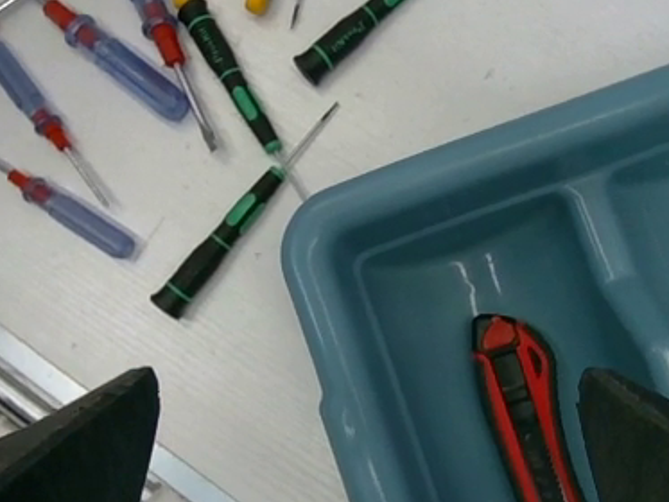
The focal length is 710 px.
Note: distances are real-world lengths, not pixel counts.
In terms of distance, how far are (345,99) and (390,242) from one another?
0.11 metres

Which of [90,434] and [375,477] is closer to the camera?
[90,434]

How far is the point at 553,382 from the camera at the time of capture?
1.087ft

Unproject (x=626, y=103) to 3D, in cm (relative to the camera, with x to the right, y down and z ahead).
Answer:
(11.6, -5.9, 27.6)

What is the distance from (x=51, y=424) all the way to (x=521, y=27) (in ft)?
1.12

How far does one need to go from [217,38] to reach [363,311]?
0.18 m

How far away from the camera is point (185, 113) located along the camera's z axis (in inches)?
15.77

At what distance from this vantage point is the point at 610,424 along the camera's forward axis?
12.5cm

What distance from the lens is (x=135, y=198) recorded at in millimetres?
402

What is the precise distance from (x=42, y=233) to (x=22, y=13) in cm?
13.3

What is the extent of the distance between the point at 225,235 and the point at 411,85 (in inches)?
5.11

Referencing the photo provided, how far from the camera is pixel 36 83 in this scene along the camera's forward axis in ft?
1.38

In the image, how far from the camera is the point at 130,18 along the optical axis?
1.370ft

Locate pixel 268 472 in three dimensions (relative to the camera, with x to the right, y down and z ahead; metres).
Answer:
(-0.035, 0.117, 0.370)

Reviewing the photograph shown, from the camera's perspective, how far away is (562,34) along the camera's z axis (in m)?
0.38

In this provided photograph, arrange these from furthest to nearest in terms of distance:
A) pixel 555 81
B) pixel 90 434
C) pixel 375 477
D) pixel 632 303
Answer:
pixel 555 81 → pixel 632 303 → pixel 375 477 → pixel 90 434

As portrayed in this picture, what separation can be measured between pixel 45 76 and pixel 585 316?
329 millimetres

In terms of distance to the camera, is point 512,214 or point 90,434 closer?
point 90,434

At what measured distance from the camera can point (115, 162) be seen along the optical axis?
1.334 ft

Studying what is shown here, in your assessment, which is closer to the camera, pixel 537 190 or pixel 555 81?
pixel 537 190

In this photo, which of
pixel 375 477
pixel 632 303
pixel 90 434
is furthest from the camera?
pixel 632 303

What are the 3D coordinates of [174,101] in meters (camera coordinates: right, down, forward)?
(-0.086, -0.081, 0.391)

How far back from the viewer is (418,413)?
0.32 metres
